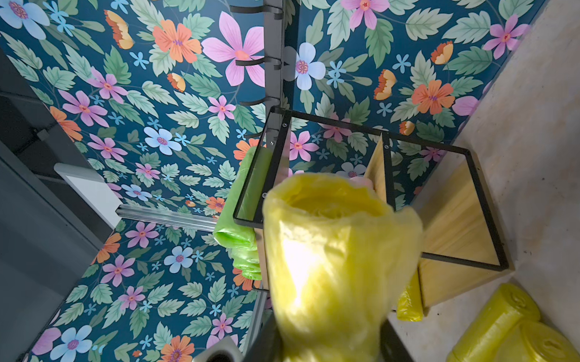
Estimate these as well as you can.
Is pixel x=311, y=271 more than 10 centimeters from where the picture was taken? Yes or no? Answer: No.
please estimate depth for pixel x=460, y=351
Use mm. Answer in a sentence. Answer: From the viewpoint of this photo, pixel x=460, y=351 is 303 millimeters away.
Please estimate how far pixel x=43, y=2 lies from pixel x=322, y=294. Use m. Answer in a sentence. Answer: The Euclidean distance from pixel x=43, y=2 to pixel x=322, y=294 measures 0.690 meters.
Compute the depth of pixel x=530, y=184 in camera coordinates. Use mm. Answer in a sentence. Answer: Looking through the camera, pixel x=530, y=184 is about 286 millimeters away.
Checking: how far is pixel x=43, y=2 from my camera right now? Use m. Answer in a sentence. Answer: In this image, the depth of pixel x=43, y=2 is roughly 0.495 meters.
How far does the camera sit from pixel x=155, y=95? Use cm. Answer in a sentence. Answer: Pixel x=155, y=95 appears at a camera distance of 59.0 centimeters.
